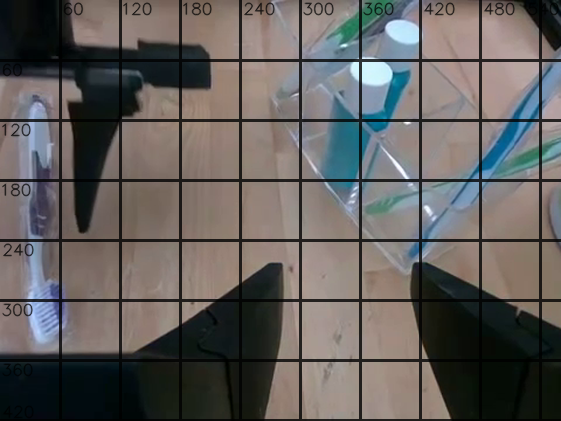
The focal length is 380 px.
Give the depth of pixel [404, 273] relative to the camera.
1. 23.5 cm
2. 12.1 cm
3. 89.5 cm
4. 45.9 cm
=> 1
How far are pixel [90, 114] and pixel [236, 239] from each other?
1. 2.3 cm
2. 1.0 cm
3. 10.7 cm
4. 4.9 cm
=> 3
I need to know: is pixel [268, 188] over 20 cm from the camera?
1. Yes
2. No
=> 1
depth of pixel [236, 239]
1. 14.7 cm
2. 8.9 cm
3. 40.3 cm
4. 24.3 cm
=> 4
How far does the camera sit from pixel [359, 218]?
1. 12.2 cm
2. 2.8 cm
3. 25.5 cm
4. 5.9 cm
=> 3
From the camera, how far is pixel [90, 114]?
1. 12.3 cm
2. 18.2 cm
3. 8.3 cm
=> 2
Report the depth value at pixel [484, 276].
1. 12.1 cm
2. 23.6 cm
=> 2
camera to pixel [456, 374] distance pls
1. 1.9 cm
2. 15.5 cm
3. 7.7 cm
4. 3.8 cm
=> 3
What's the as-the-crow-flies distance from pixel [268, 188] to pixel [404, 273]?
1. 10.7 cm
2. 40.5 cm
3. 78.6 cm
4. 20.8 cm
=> 1
